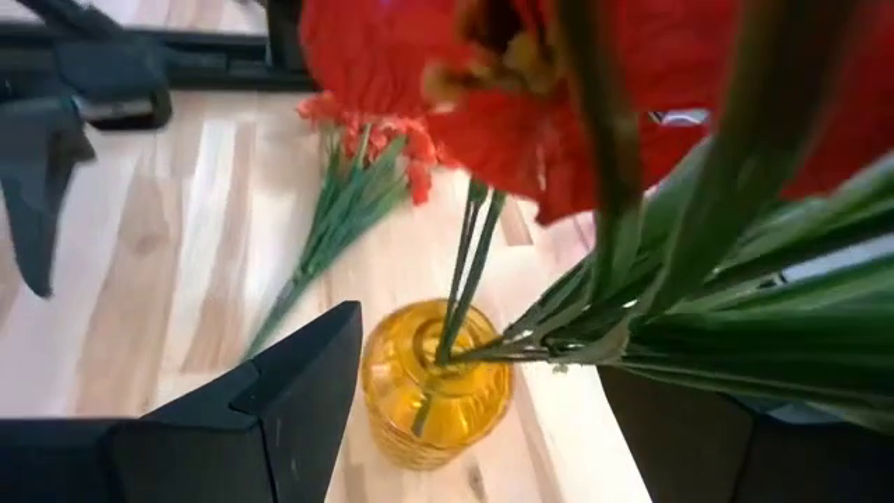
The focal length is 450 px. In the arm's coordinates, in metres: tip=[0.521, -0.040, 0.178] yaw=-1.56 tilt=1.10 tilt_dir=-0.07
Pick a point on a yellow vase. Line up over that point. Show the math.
Yellow vase: at (464, 391)
Spot straight below the gripper: (412, 502)
Gap right in the picture ≈ 0.011 m
Gap up in the picture ≈ 0.022 m
Picture right, in the arm's axes = (cos(yaw), sin(yaw)) = (cos(-1.56), sin(-1.56)) = (0.011, -1.000)
Picture up, in the arm's axes = (-sin(yaw), cos(yaw)) = (1.000, 0.011)
Move = gap right × picture right + gap up × picture up = 0.011 × (0.011, -1.000) + 0.022 × (1.000, 0.011) = (0.022, -0.011) m
Target = tip + move = (0.521, -0.040) + (0.022, -0.011) = (0.543, -0.051) m
Distance to move = √(0.022² + (-0.011)²) = 0.025 m
Lined up before the move (within 0.02 m)? 0.025 ≥ 0.02, so no
